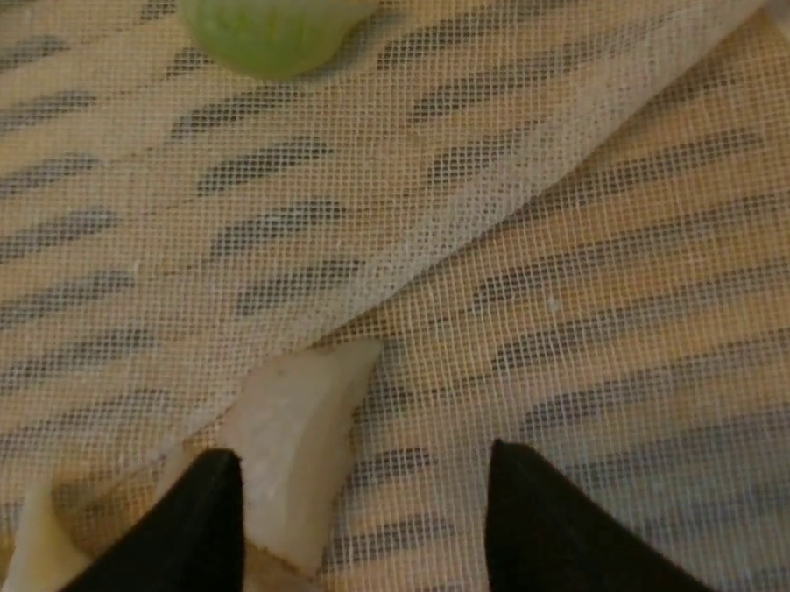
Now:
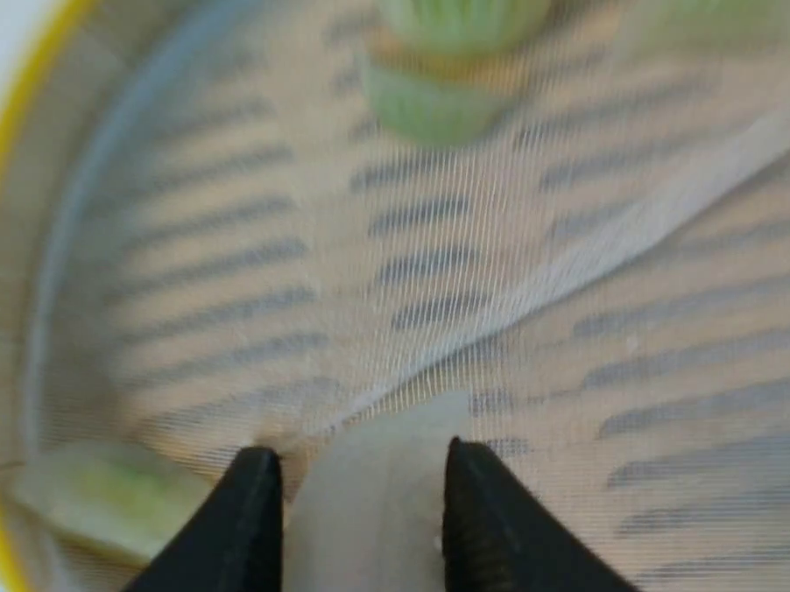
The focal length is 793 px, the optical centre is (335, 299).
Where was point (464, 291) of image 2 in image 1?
[330, 256]
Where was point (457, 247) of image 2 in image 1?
[316, 200]
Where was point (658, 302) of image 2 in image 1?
[584, 250]
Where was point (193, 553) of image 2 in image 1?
on the gripper
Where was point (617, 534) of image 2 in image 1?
hidden
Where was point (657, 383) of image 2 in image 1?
[592, 360]
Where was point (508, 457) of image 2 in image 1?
[401, 480]
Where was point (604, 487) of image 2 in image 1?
hidden
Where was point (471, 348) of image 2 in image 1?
[339, 335]
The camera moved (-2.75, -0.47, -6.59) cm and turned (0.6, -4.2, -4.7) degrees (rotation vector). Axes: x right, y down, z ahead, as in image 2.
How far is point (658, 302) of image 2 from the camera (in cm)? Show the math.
Match in image 1: (584, 250)
Lens distortion: small
Without the rotation = (584, 250) rotated by (-0.6, 4.2, 4.7) degrees = (652, 281)
Parallax in y = 281 - 302 = -21 px
Pixels from centre = 281 - 299 = -18 px
Depth = (focal length · move down - pixels from centre · move ahead) / parallax = (793 · (-0.47) - (-18) · (-6.59)) / (-21) = (-372.71 - 118.62) / (-21) = -491.33 / (-21) = 23.4 cm
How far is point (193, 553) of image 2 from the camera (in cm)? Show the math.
Match in image 1: it moves with the camera, so can't triangulate
Depth ≈ 8.5 cm
